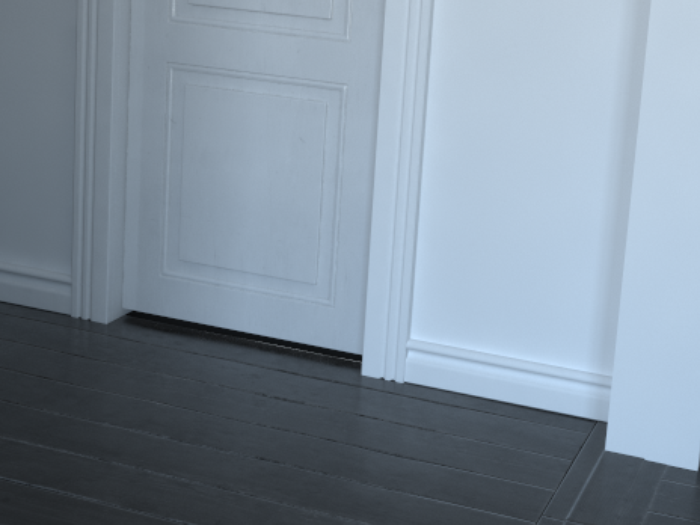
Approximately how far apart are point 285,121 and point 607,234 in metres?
0.94

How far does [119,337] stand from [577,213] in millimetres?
1359

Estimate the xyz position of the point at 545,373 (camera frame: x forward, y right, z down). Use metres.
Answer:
(3.44, 0.50, 0.28)

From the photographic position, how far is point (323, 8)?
138 inches

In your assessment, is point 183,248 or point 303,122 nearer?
point 303,122

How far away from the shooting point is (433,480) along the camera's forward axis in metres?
3.05

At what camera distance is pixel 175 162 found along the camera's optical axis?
3809 millimetres

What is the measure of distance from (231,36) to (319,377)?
958 millimetres

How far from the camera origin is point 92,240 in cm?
387

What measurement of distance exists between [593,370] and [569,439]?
0.21 metres

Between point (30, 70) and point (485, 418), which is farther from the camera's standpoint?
point (30, 70)

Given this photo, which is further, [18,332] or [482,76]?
[18,332]

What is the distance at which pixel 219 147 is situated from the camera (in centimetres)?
373

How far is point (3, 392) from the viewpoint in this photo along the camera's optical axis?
11.2 feet

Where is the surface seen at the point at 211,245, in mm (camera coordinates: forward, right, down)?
(3820, -391, -52)

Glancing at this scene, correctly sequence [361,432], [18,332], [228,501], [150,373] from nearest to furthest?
[228,501], [361,432], [150,373], [18,332]

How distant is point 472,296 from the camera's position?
3490 millimetres

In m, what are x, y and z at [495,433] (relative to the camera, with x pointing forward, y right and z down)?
(3.32, 0.36, 0.42)

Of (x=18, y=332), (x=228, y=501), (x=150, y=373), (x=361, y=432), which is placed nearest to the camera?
(x=228, y=501)

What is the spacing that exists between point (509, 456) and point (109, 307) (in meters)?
1.34

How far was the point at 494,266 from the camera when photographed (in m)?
3.45

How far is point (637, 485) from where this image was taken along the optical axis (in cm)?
307

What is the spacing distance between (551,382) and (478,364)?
198 mm
